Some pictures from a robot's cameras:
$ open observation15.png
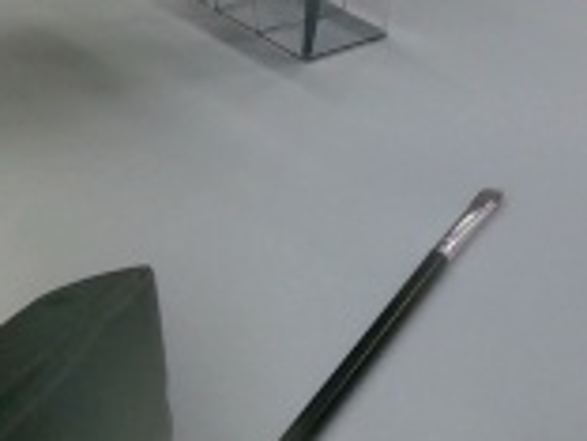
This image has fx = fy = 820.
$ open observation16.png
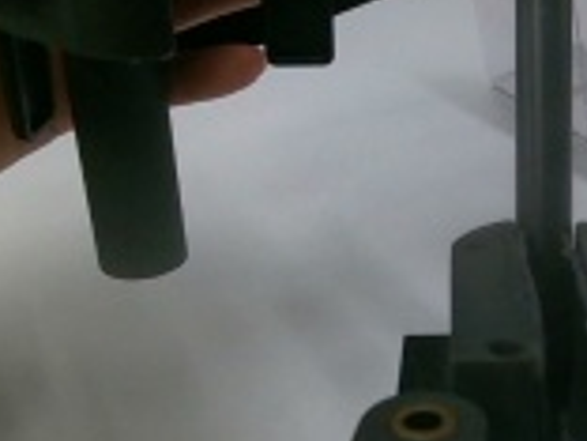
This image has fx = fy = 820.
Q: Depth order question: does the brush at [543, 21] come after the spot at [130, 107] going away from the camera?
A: no
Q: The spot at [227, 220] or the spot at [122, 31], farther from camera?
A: the spot at [227, 220]
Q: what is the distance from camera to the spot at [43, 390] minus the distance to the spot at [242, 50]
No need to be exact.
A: 8 centimeters
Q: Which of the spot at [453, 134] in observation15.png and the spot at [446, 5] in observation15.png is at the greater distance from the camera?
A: the spot at [446, 5] in observation15.png
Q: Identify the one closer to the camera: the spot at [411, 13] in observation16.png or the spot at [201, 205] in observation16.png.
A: the spot at [201, 205] in observation16.png
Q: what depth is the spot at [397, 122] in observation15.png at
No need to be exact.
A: 37 centimeters
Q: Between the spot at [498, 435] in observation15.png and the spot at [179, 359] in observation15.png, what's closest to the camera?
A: the spot at [498, 435] in observation15.png
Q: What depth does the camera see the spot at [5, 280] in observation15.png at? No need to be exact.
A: 30 centimeters
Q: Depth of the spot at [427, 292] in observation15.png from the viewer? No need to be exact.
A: 27 centimeters
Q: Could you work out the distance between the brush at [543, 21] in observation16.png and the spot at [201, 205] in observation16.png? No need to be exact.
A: 31 centimeters
